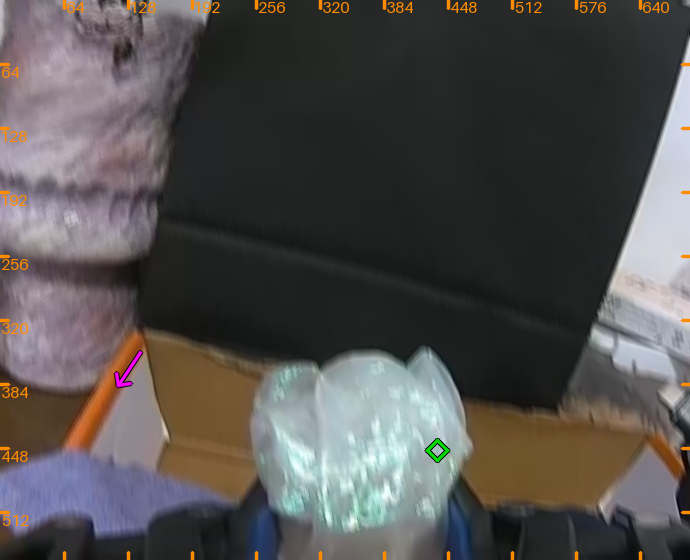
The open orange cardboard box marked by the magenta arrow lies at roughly 27 cm from the camera.
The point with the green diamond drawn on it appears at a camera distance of 12 cm.
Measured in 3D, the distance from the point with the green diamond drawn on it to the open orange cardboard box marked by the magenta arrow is 19 cm.
